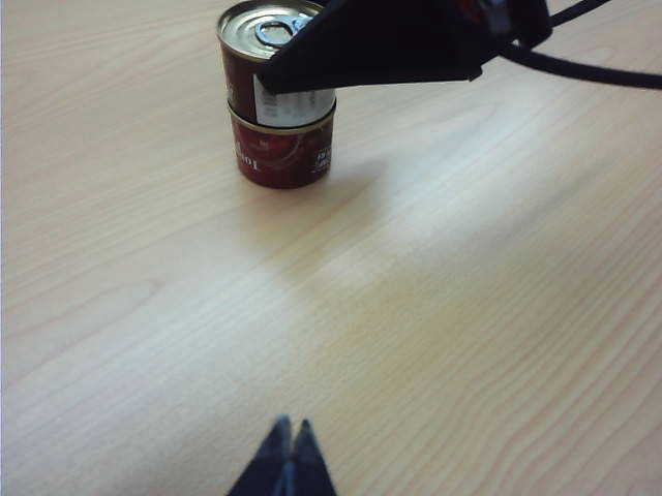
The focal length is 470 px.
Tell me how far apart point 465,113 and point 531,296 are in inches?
5.86

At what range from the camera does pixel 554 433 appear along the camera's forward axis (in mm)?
175

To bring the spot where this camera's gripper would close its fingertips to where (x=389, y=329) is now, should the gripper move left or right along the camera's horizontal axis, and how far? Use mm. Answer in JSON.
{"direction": "right", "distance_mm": 30}

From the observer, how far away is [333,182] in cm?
26.1

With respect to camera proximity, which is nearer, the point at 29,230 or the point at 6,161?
the point at 29,230

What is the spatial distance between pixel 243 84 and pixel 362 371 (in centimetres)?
13.5

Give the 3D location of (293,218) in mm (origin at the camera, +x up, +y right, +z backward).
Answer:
(16, -24, -241)

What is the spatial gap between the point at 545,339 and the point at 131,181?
21.9cm

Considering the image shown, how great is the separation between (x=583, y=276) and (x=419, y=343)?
0.092m

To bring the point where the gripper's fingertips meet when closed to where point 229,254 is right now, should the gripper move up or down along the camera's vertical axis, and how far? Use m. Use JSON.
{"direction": "up", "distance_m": 0.035}

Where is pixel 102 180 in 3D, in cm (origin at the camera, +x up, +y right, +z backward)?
(3.7, -12.6, -25.1)

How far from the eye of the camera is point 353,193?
256 millimetres

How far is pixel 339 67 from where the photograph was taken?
18.9cm

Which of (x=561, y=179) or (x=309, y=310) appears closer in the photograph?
(x=309, y=310)

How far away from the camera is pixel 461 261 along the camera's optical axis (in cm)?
22.8

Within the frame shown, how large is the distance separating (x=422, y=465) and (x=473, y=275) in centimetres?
9.2

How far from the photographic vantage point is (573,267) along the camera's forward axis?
0.230m

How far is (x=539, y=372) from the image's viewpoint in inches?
7.52

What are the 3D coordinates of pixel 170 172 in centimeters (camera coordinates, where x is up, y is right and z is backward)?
(4.2, -9.3, -25.9)

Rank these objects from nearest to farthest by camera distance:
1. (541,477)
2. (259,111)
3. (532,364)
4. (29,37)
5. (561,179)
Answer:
(541,477) < (532,364) < (259,111) < (561,179) < (29,37)

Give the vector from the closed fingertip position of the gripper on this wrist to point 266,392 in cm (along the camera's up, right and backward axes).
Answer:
(-1.7, -1.9, -8.4)

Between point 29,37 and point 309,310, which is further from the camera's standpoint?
point 29,37

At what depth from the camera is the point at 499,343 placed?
0.652 ft

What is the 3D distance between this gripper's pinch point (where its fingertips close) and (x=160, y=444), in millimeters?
93

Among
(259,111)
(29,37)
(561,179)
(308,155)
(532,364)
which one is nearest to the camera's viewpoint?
(532,364)

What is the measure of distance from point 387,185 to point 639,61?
26.9cm

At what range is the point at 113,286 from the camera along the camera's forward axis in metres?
0.208
